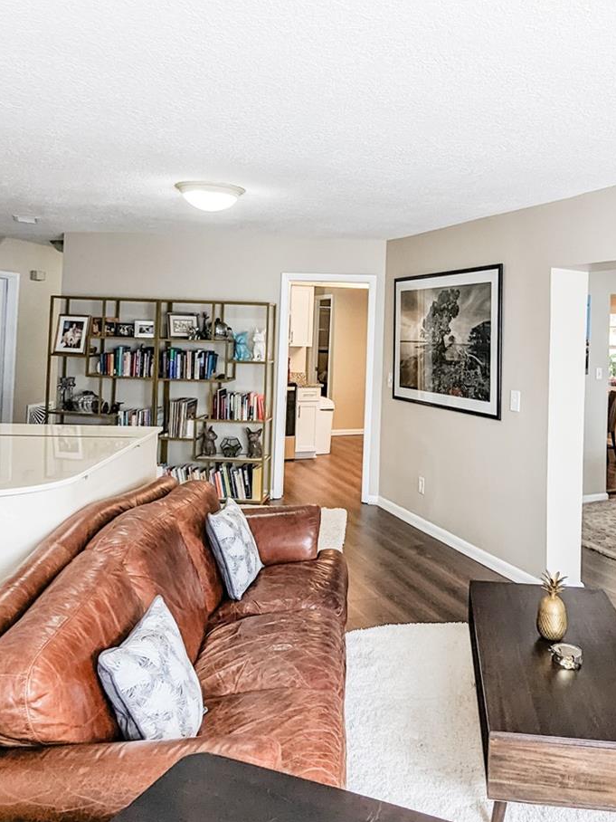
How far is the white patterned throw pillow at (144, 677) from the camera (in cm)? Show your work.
Edge pixels: (145, 611), (194, 737)
Physical span ≈ 34.5 cm
Span in pixels = √((194 - 145)² + (737 - 611)²) = 135 px
Focal length ≈ 690 px
Distance = focal length × physical span / span in pixels = 690 × 34.5 / 135 = 176.3 cm
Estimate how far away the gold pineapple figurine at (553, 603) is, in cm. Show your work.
Edge pixels: (552, 571), (552, 644)
Physical span ≈ 27.1 cm
Span in pixels = 644 - 571 = 73 px
Distance = focal length × physical span / span in pixels = 690 × 27.1 / 73 = 256.2 cm
